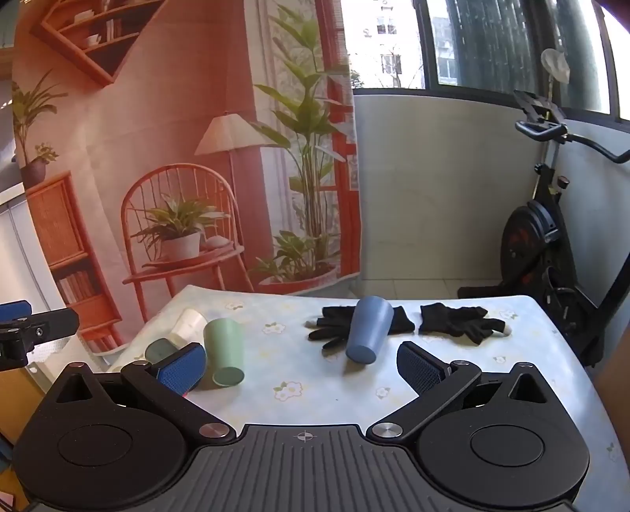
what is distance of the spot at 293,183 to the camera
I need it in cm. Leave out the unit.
101.3

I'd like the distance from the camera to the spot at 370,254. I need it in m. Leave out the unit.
1.497

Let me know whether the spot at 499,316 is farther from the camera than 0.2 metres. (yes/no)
Yes

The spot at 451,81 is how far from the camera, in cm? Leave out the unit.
110.7

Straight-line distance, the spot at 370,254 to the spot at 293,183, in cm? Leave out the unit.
65.6

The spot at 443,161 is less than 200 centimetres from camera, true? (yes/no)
Yes

